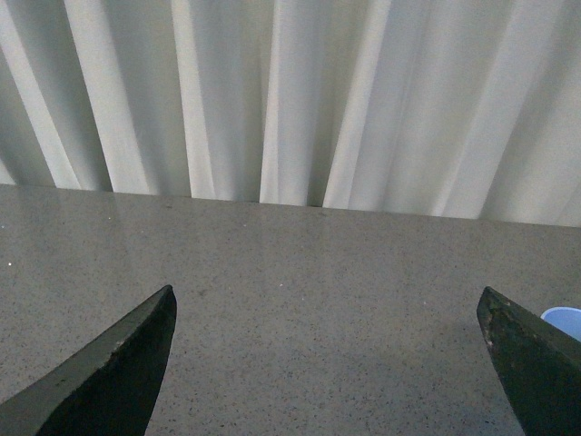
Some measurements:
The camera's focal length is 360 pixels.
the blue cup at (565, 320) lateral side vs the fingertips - right
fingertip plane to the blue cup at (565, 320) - 16 cm
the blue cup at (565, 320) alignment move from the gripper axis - right: 24 cm / down: 17 cm
